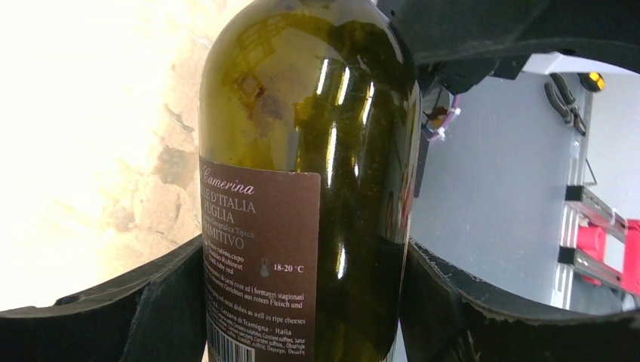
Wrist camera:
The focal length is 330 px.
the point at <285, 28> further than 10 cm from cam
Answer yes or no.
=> no
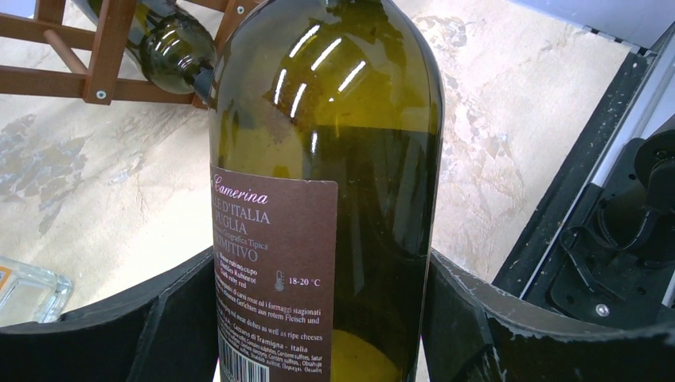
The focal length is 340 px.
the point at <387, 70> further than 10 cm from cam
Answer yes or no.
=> no
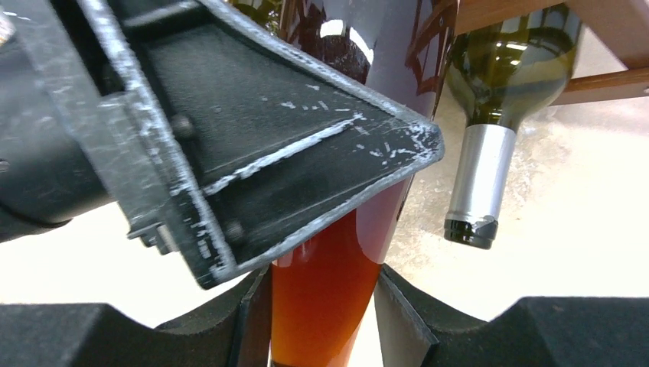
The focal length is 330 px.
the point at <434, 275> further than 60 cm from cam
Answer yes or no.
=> no
